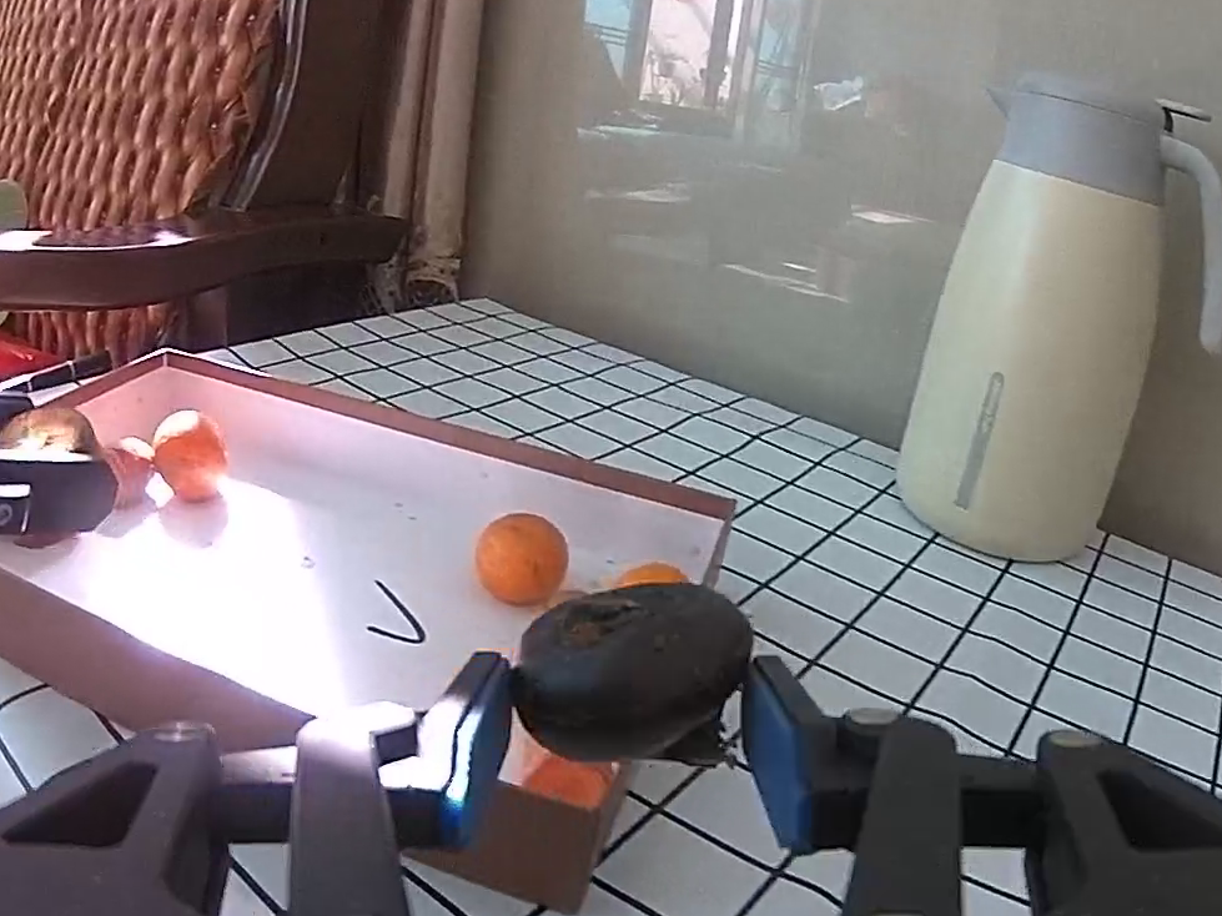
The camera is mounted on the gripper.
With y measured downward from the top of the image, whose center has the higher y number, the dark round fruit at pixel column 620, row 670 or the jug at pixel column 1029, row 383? the dark round fruit
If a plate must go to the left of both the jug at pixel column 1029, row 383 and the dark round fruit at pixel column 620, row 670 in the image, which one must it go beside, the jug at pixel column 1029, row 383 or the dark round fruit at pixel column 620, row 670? the dark round fruit
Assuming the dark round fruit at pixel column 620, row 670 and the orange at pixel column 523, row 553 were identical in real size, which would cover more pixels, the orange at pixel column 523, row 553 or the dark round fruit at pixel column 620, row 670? the dark round fruit
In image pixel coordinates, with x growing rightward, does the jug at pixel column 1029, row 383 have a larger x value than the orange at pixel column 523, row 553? yes
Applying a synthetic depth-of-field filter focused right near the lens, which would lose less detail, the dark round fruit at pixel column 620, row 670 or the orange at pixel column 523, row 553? the dark round fruit
